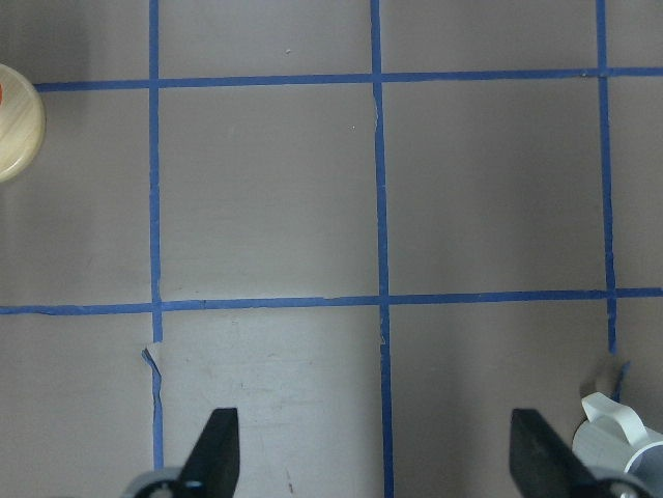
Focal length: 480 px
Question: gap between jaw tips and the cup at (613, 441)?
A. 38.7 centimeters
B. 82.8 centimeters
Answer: A.

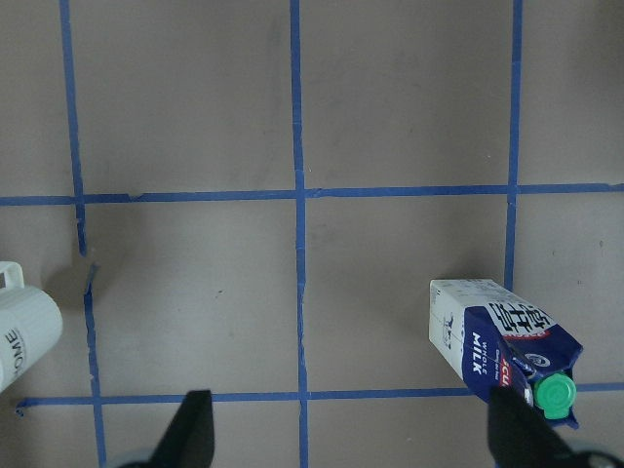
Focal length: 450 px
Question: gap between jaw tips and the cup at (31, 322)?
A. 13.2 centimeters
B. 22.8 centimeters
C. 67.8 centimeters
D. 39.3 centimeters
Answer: D.

